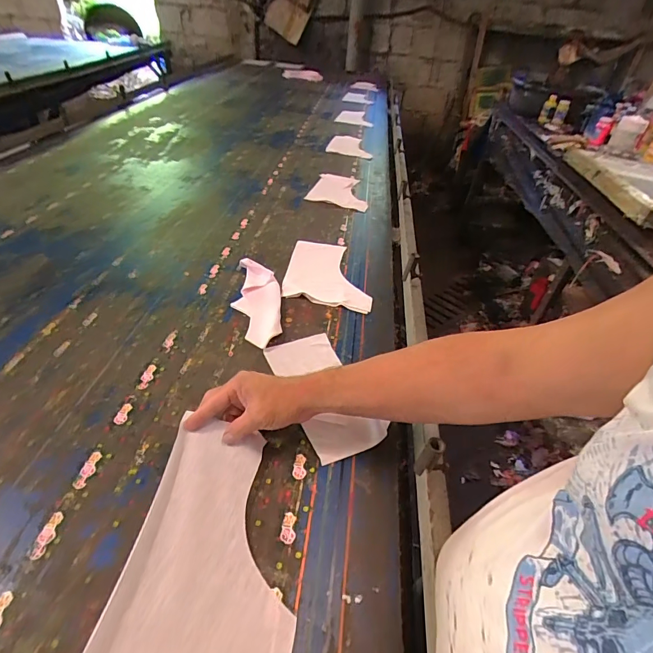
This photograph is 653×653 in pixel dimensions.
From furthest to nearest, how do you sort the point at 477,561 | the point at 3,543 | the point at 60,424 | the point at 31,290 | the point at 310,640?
1. the point at 31,290
2. the point at 60,424
3. the point at 3,543
4. the point at 310,640
5. the point at 477,561

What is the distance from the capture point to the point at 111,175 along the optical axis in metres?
1.251

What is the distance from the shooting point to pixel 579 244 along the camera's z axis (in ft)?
4.841

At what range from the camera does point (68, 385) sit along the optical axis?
0.569m

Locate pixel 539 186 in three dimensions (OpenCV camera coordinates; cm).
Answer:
(100.7, -66.2, 184.4)

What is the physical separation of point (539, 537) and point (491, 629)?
0.234 ft

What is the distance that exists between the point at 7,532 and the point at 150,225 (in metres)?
0.747

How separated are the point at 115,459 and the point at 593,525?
499 millimetres

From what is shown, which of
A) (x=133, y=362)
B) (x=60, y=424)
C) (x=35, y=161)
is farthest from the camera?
(x=35, y=161)

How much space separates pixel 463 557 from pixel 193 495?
298mm

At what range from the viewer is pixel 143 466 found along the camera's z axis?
1.582 ft

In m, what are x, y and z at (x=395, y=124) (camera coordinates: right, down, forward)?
(0.367, -1.081, 2.083)

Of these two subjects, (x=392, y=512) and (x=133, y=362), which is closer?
(x=392, y=512)

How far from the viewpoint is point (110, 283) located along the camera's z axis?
30.26 inches

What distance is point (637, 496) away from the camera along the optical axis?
8.60 inches

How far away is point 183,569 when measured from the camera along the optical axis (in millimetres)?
396

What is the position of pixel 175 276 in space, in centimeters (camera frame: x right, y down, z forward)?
(-31.1, -10.2, 80.3)

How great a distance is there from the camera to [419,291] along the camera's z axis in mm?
857

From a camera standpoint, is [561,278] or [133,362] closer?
[133,362]

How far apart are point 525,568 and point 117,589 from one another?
368 mm

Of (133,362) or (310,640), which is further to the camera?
(133,362)

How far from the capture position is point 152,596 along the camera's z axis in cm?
37.6

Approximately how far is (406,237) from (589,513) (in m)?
0.894
